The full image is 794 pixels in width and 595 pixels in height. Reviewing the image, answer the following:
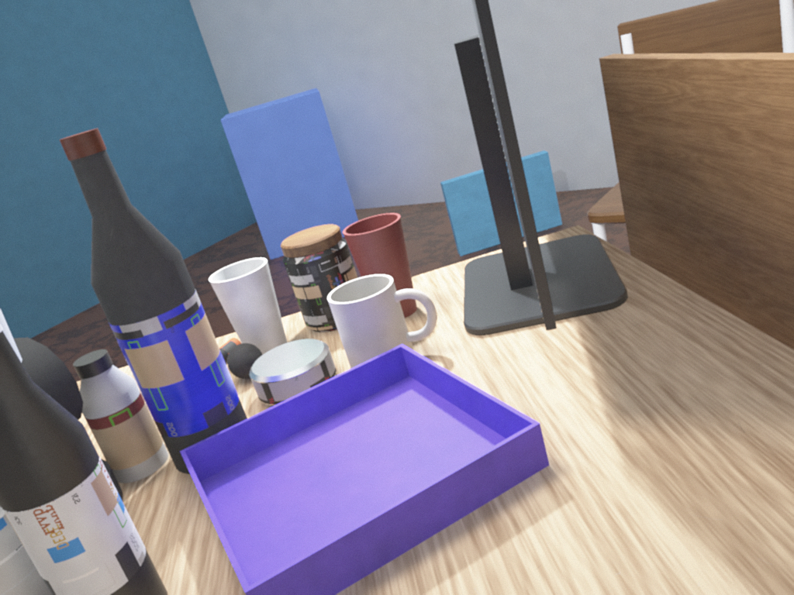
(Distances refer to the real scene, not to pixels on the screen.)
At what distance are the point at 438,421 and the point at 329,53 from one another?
12.670ft

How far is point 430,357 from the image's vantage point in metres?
0.712

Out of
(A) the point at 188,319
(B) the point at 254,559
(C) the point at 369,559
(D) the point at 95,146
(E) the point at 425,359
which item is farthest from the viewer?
(E) the point at 425,359

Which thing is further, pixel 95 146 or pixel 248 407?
pixel 248 407

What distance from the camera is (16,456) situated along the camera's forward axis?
1.318ft

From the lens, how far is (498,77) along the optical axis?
46.1 cm

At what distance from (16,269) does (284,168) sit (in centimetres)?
152.1

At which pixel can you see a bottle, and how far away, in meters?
(153, 309), 0.572 meters

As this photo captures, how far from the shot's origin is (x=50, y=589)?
439 millimetres

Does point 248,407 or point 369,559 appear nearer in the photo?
point 369,559

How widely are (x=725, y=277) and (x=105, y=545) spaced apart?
652 millimetres

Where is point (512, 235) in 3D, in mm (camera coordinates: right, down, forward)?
(126, -67, 765)

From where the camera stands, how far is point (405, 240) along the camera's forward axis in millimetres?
3595

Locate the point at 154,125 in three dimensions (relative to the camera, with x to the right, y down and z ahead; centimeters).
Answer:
(-150.9, -106.9, 438.4)

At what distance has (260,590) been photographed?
418mm

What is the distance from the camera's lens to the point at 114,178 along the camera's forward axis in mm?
564

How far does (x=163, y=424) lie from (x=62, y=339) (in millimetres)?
3378

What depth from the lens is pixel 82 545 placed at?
0.425m
